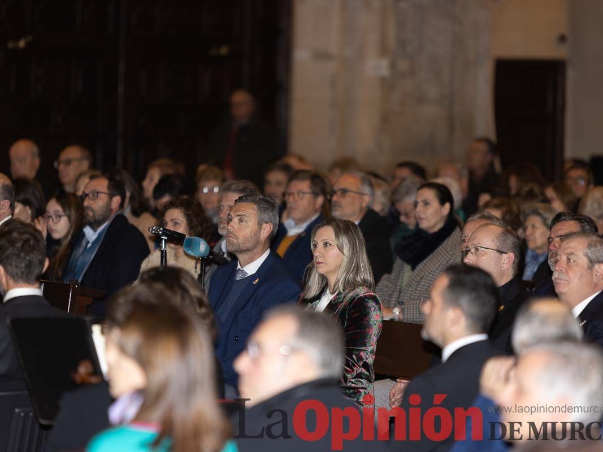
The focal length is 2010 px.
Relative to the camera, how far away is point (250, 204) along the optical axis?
12418mm

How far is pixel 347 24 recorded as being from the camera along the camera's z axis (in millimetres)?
24902

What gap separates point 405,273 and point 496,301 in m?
7.04

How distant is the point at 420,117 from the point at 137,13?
380cm

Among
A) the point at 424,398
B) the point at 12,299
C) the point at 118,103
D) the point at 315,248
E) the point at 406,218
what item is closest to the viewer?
the point at 424,398

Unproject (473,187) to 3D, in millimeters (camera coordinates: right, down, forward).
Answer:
(1963, -436, 23012)

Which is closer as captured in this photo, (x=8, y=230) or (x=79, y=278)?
(x=8, y=230)

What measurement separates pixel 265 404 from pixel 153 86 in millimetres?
18609

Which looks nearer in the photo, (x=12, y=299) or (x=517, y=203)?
(x=12, y=299)

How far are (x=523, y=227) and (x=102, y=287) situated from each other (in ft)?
11.5

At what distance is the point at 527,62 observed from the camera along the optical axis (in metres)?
28.3

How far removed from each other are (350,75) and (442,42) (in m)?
1.22

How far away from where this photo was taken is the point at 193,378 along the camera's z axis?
218 inches

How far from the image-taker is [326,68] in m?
25.0

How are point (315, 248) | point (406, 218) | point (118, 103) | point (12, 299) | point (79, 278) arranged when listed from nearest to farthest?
point (12, 299)
point (315, 248)
point (79, 278)
point (406, 218)
point (118, 103)

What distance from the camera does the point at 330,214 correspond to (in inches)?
678

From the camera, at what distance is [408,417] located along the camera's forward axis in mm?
7752

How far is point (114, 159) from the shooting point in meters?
24.4

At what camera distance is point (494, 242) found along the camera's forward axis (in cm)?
1158

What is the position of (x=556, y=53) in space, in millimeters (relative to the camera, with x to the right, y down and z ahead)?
(3589, -2431, 28365)

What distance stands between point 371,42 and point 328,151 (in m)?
1.46

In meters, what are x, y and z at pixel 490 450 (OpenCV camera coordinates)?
(0.63, 0.74, 6.66)

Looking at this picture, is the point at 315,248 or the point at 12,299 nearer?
the point at 12,299
